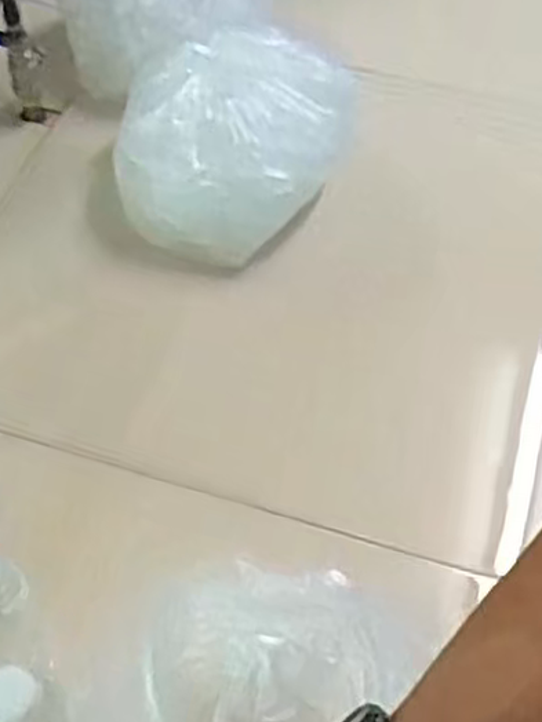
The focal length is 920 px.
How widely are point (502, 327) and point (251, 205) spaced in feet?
1.459

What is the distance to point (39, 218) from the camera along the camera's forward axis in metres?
0.948

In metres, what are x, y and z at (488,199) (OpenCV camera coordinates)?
(0.252, -0.186, 1.132)

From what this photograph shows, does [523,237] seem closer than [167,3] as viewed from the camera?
No

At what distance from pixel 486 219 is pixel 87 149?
1.566ft

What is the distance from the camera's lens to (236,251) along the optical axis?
2.969 ft

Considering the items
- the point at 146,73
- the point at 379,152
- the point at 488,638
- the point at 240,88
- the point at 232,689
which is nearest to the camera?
the point at 488,638

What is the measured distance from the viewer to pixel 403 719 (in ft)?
1.425

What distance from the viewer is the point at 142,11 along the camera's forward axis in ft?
3.175

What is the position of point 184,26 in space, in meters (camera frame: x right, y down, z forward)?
(-0.089, -0.330, 0.958)

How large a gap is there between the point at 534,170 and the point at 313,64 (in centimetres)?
33.5

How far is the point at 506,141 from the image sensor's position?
1.102 metres

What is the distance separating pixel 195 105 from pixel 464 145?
36.8 cm

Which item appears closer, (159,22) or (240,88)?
(240,88)

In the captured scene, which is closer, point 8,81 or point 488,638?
point 488,638

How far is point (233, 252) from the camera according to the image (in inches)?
35.61

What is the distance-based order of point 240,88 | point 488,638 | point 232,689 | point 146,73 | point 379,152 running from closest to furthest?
1. point 488,638
2. point 232,689
3. point 240,88
4. point 146,73
5. point 379,152

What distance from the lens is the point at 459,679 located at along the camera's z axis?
1.380ft

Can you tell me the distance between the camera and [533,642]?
403mm

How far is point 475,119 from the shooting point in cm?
108.3

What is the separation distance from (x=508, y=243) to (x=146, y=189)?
19.33 inches

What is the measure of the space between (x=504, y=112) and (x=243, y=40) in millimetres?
342

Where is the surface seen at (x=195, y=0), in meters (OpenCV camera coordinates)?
(-0.077, -0.351, 0.948)
